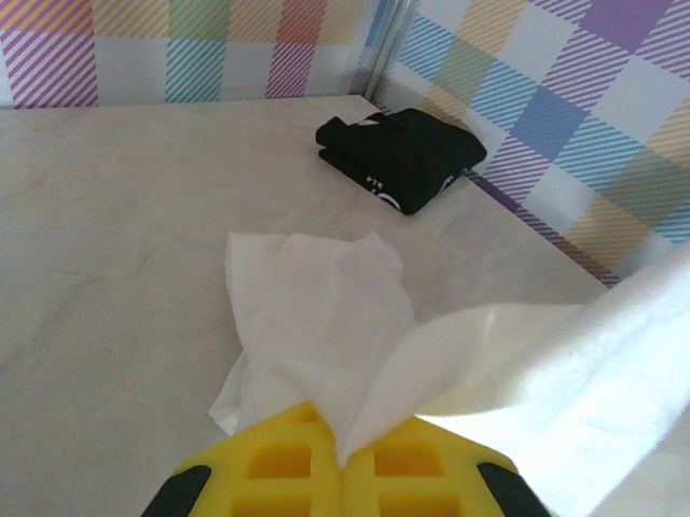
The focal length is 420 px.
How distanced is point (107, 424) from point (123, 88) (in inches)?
17.13

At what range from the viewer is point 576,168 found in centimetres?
65.9

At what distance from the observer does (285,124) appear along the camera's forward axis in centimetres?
63.6

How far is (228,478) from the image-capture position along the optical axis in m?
0.06

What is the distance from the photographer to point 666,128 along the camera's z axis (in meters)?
0.57

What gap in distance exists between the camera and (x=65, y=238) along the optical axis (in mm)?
358

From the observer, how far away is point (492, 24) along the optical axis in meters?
0.68

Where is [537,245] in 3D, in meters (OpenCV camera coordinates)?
(0.293, -0.022, 0.622)

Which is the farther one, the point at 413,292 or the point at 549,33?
the point at 549,33

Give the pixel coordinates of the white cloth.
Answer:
(323, 302)

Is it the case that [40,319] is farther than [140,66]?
No

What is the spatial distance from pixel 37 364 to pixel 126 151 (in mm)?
271

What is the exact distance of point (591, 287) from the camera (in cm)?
58.7

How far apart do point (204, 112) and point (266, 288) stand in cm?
33.9

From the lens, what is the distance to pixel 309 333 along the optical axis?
1.140 feet

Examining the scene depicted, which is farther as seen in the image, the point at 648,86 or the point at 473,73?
the point at 473,73

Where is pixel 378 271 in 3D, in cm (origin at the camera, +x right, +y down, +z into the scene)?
(4.1, 1.2, 43.3)

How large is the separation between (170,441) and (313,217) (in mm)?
288
